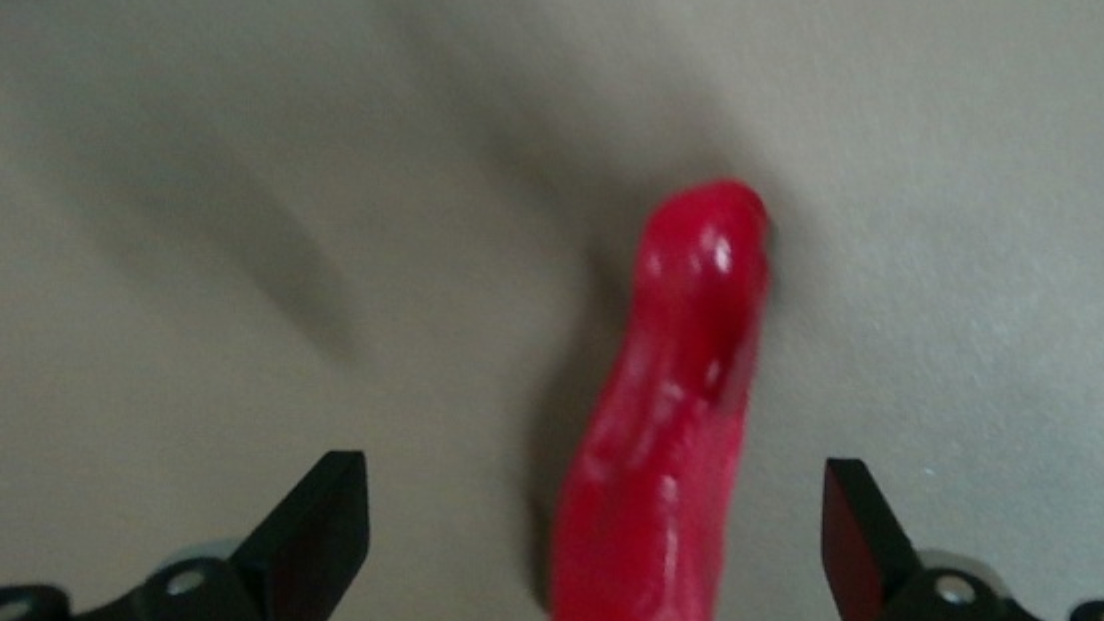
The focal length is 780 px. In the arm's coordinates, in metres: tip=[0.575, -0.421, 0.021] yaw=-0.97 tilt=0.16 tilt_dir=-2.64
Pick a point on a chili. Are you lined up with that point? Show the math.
Chili: at (669, 460)
Going straight down, the gripper lands at: (596, 502)
Offset right in the image ≈ 0.015 m
Offset up in the image ≈ 0.015 m
Image right, in the arm's axes = (cos(yaw), sin(yaw)) = (cos(-0.97), sin(-0.97)) = (0.565, -0.825)
Image up, in the arm's axes = (-sin(yaw), cos(yaw)) = (0.825, 0.565)
Move = offset right * image right + offset up * image up = 0.015 * (0.565, -0.825) + 0.015 * (0.825, 0.565) = (0.021, -0.004) m
Goal = tip + move = (0.575, -0.421) + (0.021, -0.004) = (0.596, -0.425) m
Distance to move = sqrt(0.021^2 + (-0.004)^2) = 0.021 m
Lined up (within 0.02 m)? 0.021 >= 0.02, so no
